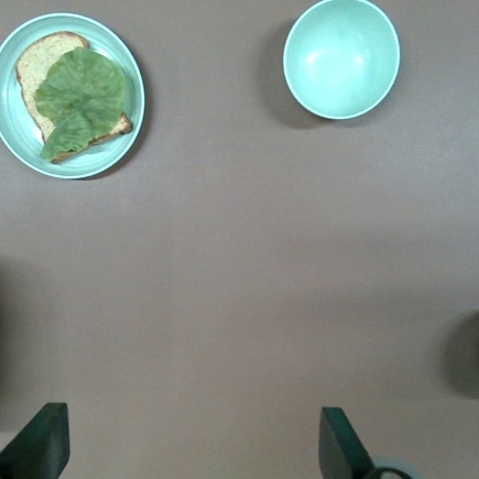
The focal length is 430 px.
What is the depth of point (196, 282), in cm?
59.9
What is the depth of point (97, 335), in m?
0.617
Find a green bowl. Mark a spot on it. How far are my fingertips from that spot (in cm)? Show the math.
Where the fingertips would meet: at (194, 430), depth ~ 16.4 cm
Green bowl: at (341, 49), depth ~ 53.1 cm
Ahead = object depth - fingertip depth = 53.1 - 16.4 = 36.7 cm
Right of the fingertips ~ 16.1 cm
Down from the fingertips ~ -33.8 cm
Distance = sqrt(ahead**2 + right**2 + down**2) = sqrt(36.7**2 + 16.1**2 + (-33.8)**2) = 52.4 cm
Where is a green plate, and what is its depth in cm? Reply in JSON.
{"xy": [15, 127], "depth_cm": 55.0}
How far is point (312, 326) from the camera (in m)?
0.609
